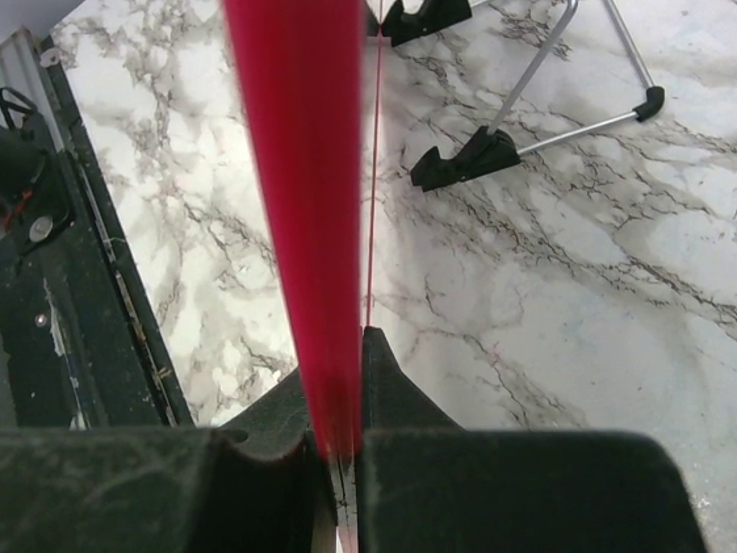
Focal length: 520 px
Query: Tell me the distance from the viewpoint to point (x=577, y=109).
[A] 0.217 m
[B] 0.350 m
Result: B
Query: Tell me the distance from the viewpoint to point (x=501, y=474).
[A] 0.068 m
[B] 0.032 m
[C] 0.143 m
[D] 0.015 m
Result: B
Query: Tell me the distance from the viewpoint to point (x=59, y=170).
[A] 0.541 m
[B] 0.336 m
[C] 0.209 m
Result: A
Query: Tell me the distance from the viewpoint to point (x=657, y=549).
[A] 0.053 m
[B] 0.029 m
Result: B
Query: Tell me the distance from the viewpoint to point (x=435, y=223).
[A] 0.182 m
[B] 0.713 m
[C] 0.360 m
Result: C
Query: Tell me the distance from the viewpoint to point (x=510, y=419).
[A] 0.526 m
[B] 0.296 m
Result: B
